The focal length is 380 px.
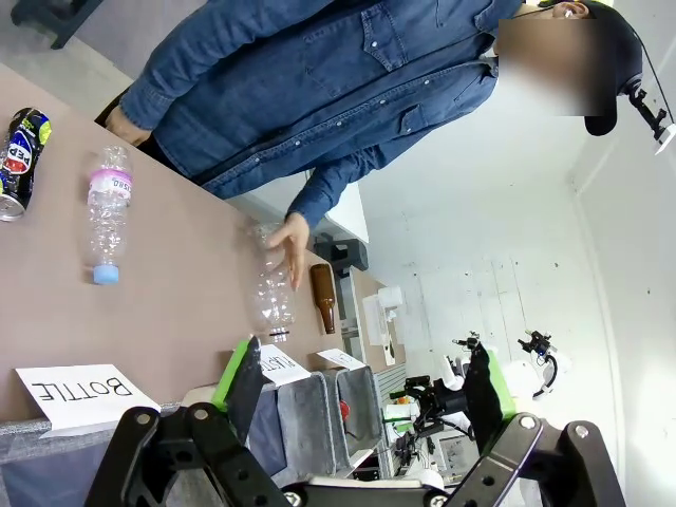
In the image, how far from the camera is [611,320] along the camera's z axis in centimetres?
265.7

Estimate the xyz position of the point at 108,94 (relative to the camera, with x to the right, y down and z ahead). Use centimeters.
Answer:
(-107.9, -77.4, 146.1)

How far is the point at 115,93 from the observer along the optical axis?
151.6cm

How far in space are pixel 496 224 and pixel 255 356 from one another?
3.42 meters

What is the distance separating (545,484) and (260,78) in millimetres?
605

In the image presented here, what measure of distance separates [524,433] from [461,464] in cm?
282.4

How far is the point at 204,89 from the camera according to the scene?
568 mm

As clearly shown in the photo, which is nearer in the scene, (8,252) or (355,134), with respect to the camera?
(8,252)

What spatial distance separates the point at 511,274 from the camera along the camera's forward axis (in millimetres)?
3100

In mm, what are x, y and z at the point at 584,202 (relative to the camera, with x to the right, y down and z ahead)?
(2209, -509, 2916)

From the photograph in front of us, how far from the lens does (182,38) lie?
447 millimetres

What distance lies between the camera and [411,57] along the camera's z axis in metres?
0.54

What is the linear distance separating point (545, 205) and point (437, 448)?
2257mm

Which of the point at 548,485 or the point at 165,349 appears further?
the point at 165,349

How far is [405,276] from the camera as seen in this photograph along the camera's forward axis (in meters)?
3.46

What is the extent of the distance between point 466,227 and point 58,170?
10.864 ft

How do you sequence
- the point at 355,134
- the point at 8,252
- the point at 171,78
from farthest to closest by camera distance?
the point at 355,134
the point at 171,78
the point at 8,252

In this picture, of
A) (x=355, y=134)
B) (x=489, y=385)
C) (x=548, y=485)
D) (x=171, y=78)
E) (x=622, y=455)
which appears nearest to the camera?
(x=548, y=485)

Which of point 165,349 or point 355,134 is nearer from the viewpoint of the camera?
point 165,349

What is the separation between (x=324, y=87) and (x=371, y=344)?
5.407 ft

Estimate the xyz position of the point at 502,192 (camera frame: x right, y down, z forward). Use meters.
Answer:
(1.500, -0.605, 3.249)

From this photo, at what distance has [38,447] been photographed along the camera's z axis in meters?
0.26

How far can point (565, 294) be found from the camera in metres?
2.88
